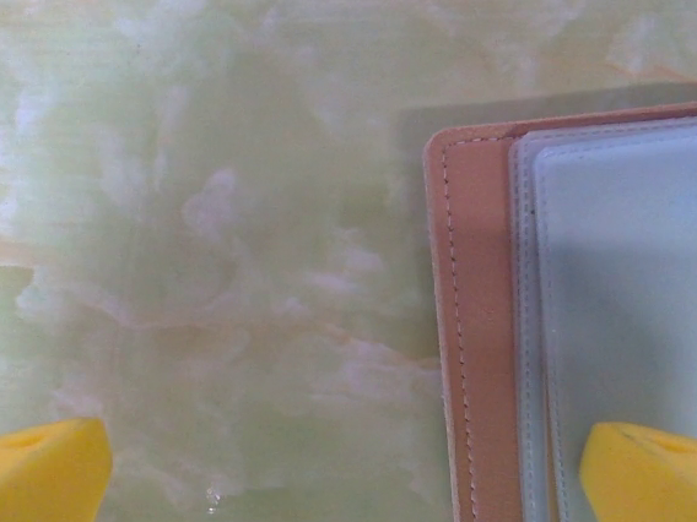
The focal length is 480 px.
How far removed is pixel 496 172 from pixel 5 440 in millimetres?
96

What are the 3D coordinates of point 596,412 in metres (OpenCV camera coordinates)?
(0.048, 0.029, 0.092)

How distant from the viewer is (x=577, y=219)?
8.9 centimetres

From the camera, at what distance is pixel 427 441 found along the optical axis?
0.331 ft

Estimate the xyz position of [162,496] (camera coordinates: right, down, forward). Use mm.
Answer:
(-40, 51, 101)

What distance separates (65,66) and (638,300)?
12.5cm

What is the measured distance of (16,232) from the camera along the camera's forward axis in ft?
0.33

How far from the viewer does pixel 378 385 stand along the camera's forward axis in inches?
3.97

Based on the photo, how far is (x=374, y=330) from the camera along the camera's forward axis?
101 millimetres

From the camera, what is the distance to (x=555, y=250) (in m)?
0.09

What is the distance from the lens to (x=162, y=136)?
0.10 m

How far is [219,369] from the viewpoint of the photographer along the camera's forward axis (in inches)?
3.98

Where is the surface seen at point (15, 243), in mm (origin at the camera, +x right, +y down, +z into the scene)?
(-71, -4, 101)

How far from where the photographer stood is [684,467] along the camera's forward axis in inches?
2.66

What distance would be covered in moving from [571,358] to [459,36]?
0.07 metres

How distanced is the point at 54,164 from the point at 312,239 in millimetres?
57

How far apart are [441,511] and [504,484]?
15 mm

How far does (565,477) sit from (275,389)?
0.06 meters
